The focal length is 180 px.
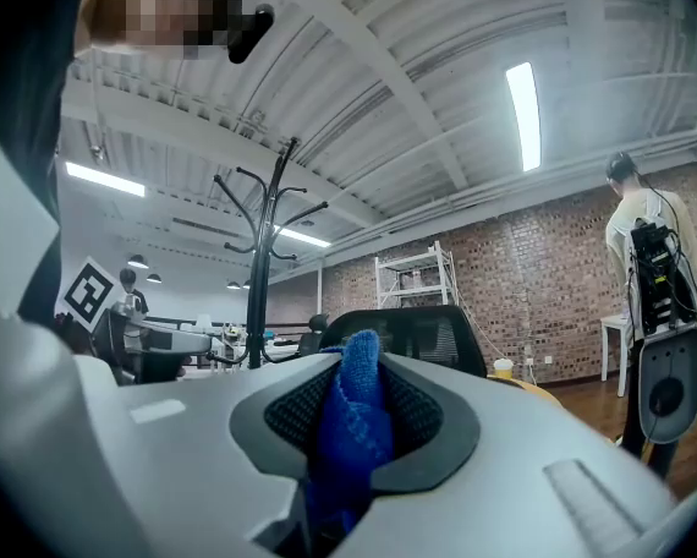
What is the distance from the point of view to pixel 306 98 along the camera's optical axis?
48.46 inches

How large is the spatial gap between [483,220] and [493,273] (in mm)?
784

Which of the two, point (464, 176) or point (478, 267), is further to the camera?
point (478, 267)

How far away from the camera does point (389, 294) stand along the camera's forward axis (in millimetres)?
2581

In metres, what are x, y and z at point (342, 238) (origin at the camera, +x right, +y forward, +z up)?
(-0.118, 3.760, 0.847)

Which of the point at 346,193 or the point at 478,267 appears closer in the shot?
the point at 478,267

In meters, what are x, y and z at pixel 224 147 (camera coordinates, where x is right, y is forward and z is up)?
(-1.305, 1.442, 1.319)

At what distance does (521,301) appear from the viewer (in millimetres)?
1811

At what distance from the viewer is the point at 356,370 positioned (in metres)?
0.087

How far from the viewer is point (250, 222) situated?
1.722 ft

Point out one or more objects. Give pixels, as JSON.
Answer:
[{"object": "cloth", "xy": [354, 426]}]

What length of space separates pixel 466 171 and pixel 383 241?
74.22 inches

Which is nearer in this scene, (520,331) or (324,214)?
(520,331)

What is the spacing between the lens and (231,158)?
150.8 cm

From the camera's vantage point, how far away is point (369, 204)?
302.1cm

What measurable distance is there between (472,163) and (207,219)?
4472 mm

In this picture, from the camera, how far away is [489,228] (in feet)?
7.068

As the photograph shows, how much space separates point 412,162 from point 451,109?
2.709 ft
